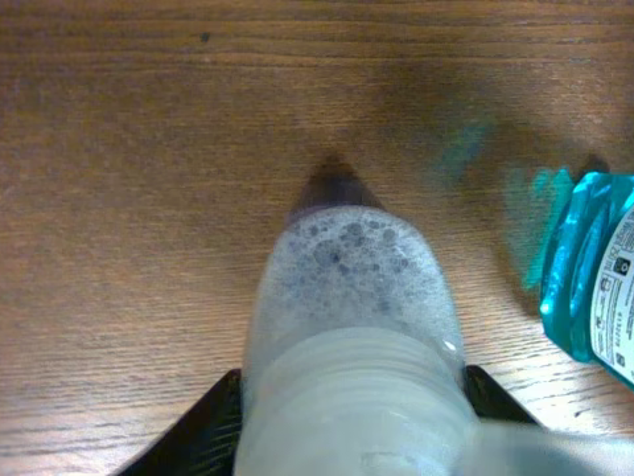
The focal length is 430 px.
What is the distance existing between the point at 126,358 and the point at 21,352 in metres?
0.04

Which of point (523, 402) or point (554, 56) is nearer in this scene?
point (554, 56)

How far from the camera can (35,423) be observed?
0.21m

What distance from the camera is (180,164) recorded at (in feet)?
0.60

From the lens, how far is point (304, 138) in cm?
18.0

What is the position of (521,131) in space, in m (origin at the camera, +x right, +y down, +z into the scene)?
(0.087, -0.046, 0.175)

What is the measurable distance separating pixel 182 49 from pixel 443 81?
0.345 feet

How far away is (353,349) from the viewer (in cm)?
7.6

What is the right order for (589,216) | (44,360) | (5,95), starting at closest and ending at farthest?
(589,216), (5,95), (44,360)

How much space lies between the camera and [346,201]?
0.18m

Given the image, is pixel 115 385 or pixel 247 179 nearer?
pixel 247 179

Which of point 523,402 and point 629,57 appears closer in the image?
point 629,57

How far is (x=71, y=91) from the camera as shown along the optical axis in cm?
18.1

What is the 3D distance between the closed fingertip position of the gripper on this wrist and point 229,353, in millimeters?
117

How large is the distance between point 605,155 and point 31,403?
0.925 ft

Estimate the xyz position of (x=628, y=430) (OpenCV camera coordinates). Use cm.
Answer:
(15.8, 9.8, 20.1)

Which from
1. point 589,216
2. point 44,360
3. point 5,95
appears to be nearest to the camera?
point 589,216

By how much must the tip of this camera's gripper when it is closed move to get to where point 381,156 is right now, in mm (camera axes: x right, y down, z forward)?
(18, -68, 85)

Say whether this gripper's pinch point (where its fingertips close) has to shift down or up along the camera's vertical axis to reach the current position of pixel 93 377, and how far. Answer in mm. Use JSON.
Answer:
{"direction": "down", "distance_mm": 30}

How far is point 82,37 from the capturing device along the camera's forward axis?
17.6 centimetres

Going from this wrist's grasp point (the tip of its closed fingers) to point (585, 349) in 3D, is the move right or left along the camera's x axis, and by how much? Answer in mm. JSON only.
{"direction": "right", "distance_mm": 94}

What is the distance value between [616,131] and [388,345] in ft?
0.54

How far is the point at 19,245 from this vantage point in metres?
0.19

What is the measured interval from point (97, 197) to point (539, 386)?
21.9 centimetres

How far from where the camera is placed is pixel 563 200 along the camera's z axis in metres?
0.18

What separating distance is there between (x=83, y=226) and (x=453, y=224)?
15.8 centimetres

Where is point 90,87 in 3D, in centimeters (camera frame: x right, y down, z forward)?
(-9.0, -6.0, 18.0)
